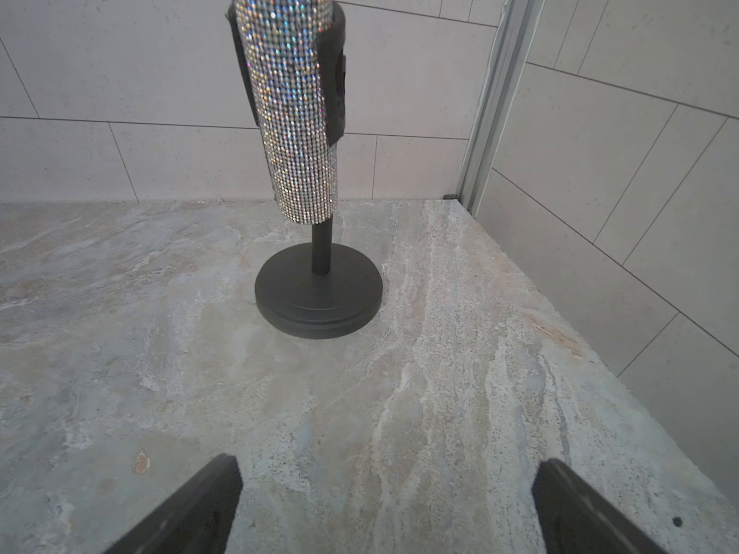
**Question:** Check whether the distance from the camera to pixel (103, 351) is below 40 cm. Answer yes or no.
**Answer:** Yes.

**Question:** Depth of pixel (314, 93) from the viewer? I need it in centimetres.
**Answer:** 15.6 cm.

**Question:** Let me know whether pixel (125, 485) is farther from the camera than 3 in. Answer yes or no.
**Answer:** Yes.

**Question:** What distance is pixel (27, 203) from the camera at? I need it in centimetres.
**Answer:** 36.5 cm.

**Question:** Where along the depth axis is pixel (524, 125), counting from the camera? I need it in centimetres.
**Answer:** 40.1 cm.

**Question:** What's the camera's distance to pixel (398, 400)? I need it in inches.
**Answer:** 8.6 in.

